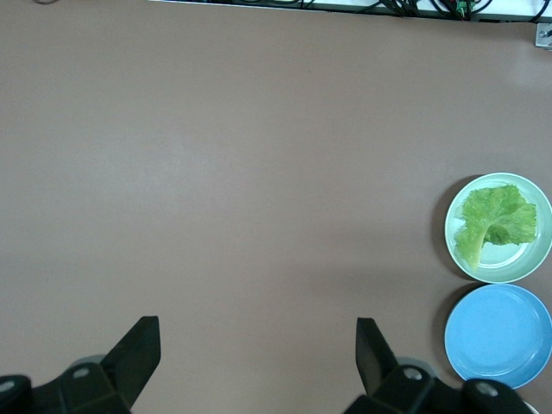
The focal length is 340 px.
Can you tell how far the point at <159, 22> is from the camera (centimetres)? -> 59.4
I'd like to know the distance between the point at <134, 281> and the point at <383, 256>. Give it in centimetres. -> 46.0
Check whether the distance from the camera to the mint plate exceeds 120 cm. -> no
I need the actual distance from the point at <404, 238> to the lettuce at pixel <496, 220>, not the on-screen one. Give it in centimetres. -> 16.5
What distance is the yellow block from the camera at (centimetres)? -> no yellow block visible
